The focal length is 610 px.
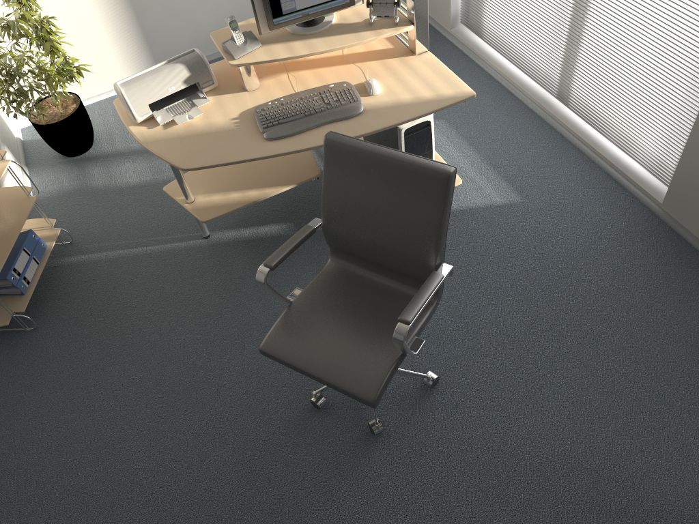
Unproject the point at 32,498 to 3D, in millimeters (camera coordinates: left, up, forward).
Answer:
(1310, -977, 2501)

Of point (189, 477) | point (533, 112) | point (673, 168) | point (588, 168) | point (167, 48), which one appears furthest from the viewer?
point (167, 48)

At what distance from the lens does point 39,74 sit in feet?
11.4

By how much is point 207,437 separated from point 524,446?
51.7 inches

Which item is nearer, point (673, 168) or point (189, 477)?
point (189, 477)

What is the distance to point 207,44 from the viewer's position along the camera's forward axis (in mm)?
4388

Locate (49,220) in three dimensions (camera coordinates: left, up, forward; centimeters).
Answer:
(163, 22, 329)

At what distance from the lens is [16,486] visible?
254 cm

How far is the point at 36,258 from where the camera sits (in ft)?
10.3

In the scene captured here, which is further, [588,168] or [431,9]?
[431,9]

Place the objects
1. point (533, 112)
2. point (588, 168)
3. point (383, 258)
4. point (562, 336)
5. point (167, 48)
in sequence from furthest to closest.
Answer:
point (167, 48) → point (533, 112) → point (588, 168) → point (562, 336) → point (383, 258)

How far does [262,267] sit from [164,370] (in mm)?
1019

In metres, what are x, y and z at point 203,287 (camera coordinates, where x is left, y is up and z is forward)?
(0.75, -0.13, 3.10)

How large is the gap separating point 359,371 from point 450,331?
0.81 metres

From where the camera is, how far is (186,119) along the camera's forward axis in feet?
9.08

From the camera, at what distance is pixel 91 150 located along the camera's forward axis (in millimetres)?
3943

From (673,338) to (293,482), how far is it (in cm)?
172

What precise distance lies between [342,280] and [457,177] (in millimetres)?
1129

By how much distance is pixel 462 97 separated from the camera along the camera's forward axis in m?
2.66

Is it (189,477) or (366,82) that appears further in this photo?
(366,82)

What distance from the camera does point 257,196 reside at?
3.08 metres

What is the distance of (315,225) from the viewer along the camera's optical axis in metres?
2.31

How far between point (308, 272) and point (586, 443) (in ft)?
4.91
